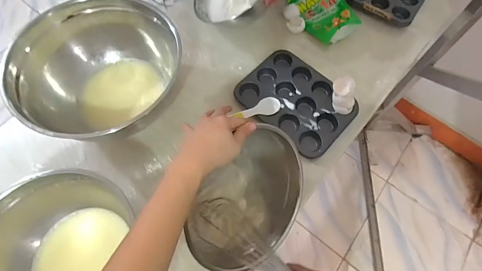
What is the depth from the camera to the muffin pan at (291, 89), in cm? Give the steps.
Opposite edges: (254, 68), (339, 136)
Real size across the view ≈ 25.5 cm
Size in the image = √((339 - 254)² + (136 - 68)²) = 109 px
Focal length ≈ 290 px
Depth = focal length · real size / size in the image = 290 · 25.5 / 109 = 67.8 cm
